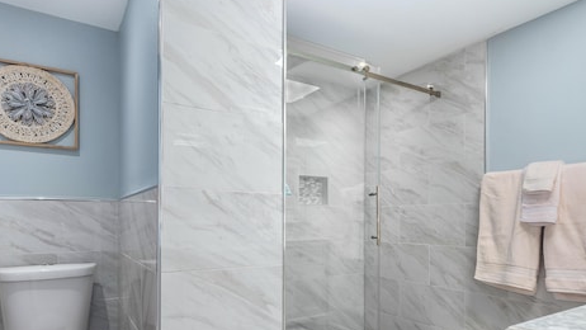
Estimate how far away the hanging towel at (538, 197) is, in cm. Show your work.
Opposite edges: (543, 161), (537, 225)
Actual size: about 36.1 cm
Apparent size = sqrt((543 - 537)^2 + (225 - 161)^2) = 64 px
Focal length: about 360 px
Distance = focal length * actual size / apparent size = 360 * 36.1 / 64 = 203.1 cm
